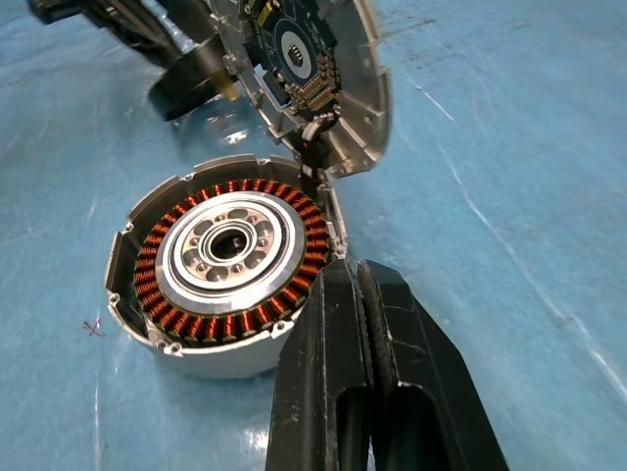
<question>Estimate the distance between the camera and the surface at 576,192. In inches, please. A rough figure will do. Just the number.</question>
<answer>7</answer>
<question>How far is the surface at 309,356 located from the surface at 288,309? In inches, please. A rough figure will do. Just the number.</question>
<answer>3</answer>
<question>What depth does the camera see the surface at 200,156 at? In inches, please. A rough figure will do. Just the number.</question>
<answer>9</answer>
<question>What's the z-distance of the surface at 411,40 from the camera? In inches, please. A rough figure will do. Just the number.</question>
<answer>11</answer>
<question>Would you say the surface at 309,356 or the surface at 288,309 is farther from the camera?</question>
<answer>surface at 288,309</answer>
